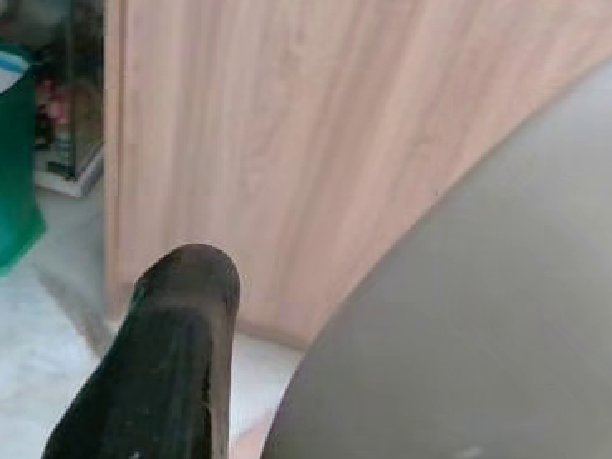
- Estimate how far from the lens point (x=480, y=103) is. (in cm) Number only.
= 61.9
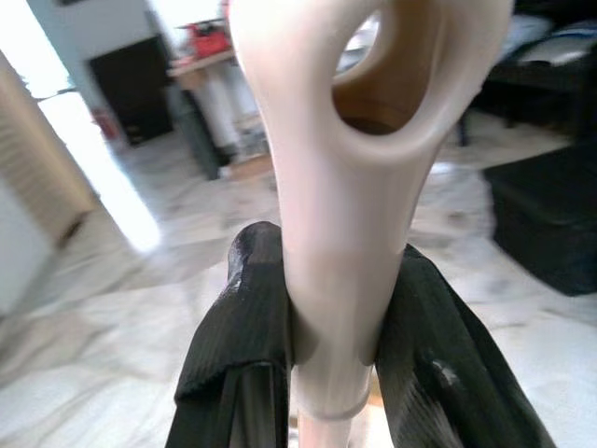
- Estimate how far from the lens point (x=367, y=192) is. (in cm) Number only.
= 5.5
